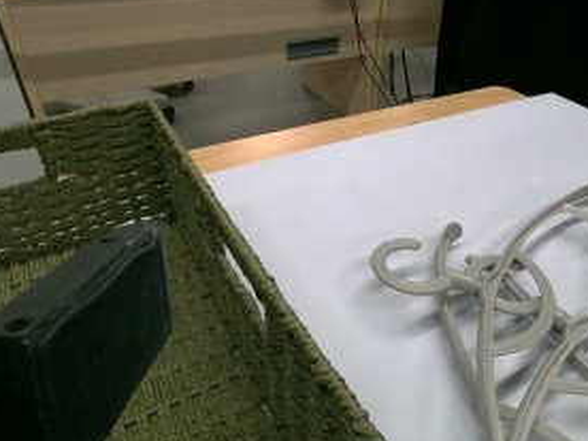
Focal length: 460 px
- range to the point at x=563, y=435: 0.26 meters
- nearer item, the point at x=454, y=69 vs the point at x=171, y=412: the point at x=171, y=412
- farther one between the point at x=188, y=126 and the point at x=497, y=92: the point at x=188, y=126
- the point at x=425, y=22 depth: 1.65 meters
